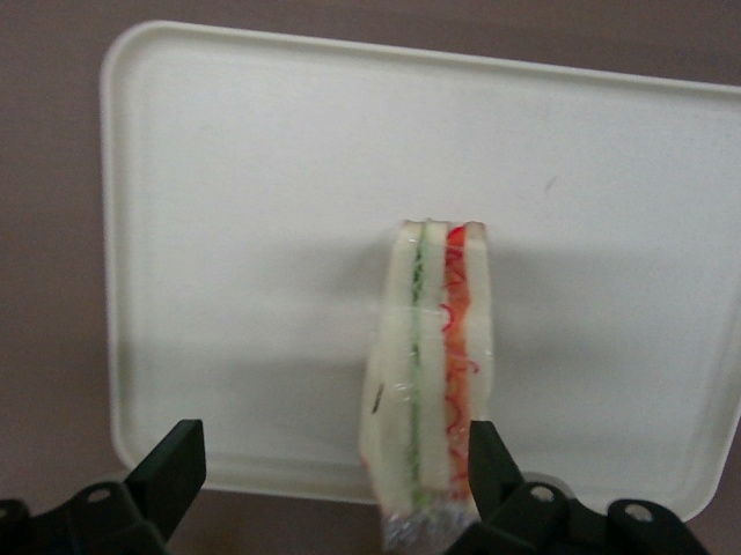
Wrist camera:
Question: Please tell me the depth of the sandwich at (431, 370) as seen from the camera. I need it in metres.
Answer: I'd estimate 0.206 m.

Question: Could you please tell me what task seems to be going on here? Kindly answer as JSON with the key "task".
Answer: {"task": "picking up or placing a wrapped sandwich with a gripper"}

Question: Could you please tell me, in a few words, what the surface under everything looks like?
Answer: A plain brownish surface

Question: For the next grasp on the sandwich at (431, 370), shift left or shift right?
Answer: Right, that's it.

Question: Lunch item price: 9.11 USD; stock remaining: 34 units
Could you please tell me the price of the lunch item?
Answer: The lunch item's price is 9.11 USD.

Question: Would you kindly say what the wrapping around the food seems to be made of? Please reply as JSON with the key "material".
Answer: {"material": "clear plastic"}

